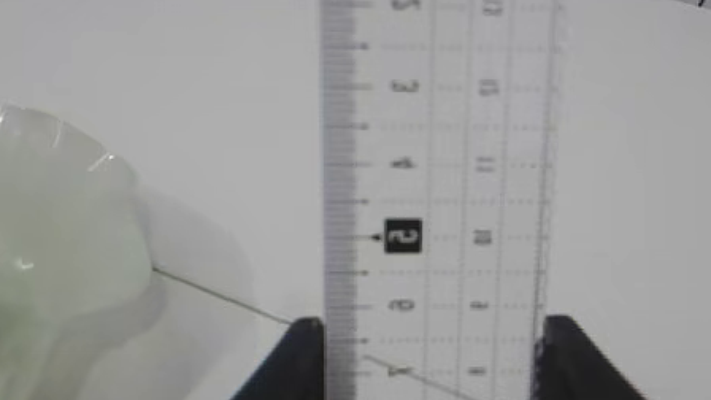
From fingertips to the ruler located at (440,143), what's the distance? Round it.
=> Something like 3 centimetres.
